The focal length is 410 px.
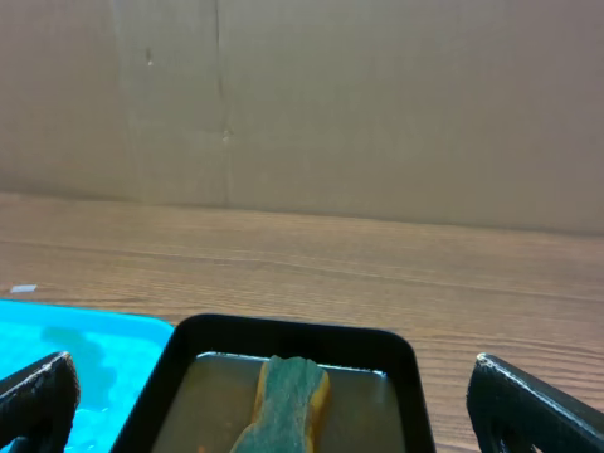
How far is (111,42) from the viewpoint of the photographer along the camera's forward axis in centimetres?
55.1

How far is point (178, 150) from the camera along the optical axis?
0.616 metres

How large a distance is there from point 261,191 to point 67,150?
0.326m

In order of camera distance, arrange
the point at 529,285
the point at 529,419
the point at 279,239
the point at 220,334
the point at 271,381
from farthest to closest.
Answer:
the point at 279,239 → the point at 529,285 → the point at 220,334 → the point at 271,381 → the point at 529,419

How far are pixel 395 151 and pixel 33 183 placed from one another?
1.988 ft

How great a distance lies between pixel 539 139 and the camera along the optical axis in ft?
1.827

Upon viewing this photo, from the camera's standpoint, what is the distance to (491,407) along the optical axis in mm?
89

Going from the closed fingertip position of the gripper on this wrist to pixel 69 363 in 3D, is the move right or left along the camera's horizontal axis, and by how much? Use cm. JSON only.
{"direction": "left", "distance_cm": 4.6}

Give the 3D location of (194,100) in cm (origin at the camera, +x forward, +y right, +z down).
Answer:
(57.8, -15.6, -18.3)

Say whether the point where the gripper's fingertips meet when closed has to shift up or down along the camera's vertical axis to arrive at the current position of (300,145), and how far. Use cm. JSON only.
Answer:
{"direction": "up", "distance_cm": 15.2}

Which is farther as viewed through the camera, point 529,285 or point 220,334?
point 529,285

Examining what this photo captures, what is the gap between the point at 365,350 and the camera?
1.100 ft

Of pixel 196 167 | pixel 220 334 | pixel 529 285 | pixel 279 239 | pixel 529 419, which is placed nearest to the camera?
pixel 529 419

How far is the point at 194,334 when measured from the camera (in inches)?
13.15

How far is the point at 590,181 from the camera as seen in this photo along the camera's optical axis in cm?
57.7

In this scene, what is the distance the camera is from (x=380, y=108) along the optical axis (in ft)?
1.833

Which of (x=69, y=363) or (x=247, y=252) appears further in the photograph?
(x=247, y=252)

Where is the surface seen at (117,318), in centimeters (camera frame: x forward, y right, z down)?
(36.9, -17.3, 8.7)

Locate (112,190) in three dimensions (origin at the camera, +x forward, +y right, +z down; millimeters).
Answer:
(662, -318, -60)

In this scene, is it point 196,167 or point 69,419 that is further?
point 196,167

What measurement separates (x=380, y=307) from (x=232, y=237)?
23.2cm

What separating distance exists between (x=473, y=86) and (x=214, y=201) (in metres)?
0.403

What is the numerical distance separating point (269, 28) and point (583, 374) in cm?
50.0

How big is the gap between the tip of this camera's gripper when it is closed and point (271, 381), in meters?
0.216

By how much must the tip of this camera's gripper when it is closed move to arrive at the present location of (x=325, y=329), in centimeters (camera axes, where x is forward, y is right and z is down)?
(23.7, 2.6, 4.8)

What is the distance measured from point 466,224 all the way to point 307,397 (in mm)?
432

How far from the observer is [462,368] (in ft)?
1.181
